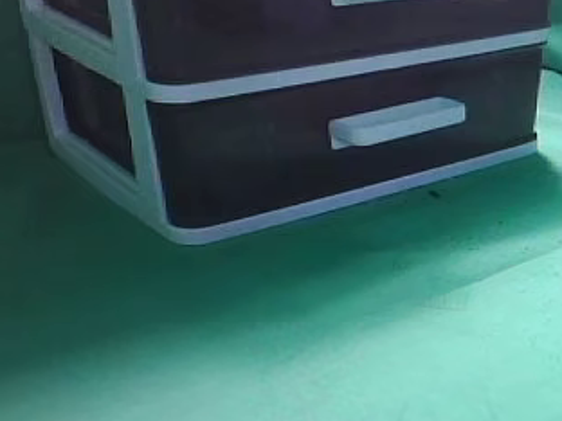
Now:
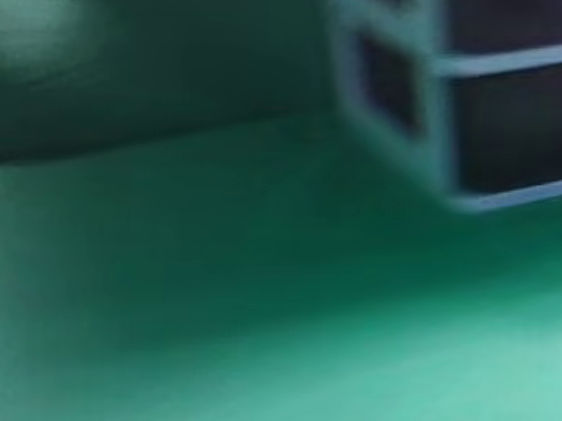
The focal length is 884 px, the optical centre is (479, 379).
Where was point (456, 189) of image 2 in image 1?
[175, 221]
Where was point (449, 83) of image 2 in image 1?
[156, 113]
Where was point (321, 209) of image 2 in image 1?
[28, 247]
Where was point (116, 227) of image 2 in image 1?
out of view
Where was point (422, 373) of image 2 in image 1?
[142, 417]
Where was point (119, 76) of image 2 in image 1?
out of view
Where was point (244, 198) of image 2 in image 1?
out of view
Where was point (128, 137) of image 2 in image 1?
out of view
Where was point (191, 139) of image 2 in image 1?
out of view
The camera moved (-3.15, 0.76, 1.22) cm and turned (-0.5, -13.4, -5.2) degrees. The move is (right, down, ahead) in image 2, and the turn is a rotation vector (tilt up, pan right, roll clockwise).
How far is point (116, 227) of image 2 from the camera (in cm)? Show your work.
Match in image 1: out of view, so can't triangulate
Depth by eye: about 58.0 cm
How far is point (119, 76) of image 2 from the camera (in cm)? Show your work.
Match in image 1: out of view, so can't triangulate
Depth by eye: about 67.7 cm
